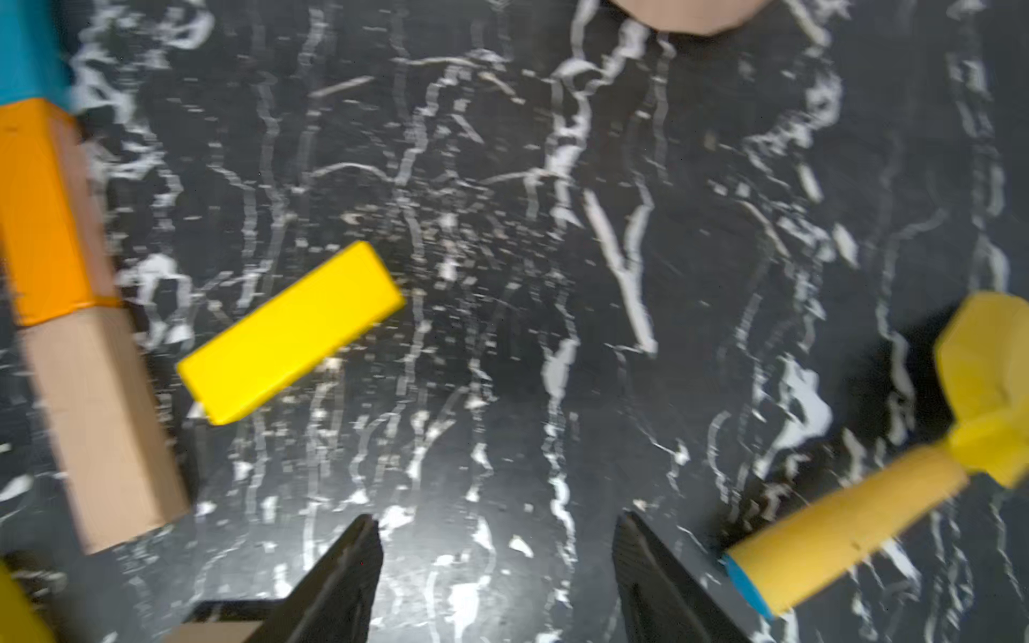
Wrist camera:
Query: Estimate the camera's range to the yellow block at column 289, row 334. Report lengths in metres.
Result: Approximately 0.152 m.
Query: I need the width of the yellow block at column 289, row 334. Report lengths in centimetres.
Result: Approximately 3.2 cm.
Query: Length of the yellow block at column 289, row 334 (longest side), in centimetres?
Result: Approximately 9.2 cm.
